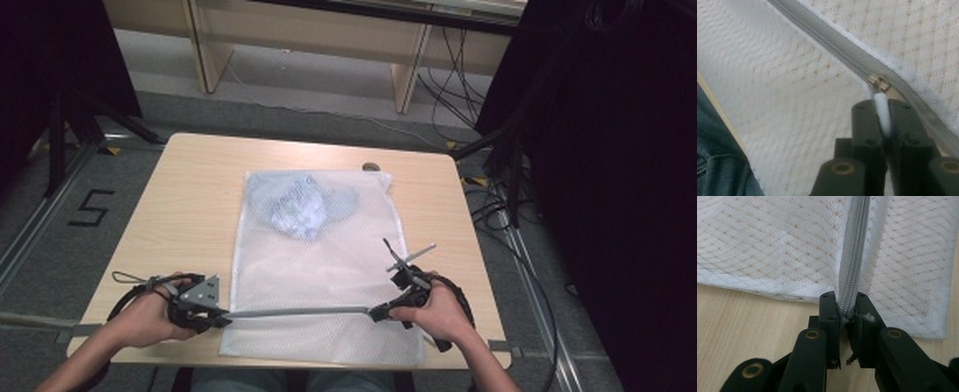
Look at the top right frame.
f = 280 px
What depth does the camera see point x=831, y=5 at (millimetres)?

175 mm

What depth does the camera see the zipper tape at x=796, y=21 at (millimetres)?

181 mm

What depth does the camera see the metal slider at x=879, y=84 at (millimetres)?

141 mm

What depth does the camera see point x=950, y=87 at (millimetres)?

134 mm

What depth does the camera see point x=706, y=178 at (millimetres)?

274 mm

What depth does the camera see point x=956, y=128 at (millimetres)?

123 mm

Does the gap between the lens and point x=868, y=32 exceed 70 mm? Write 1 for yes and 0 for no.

1

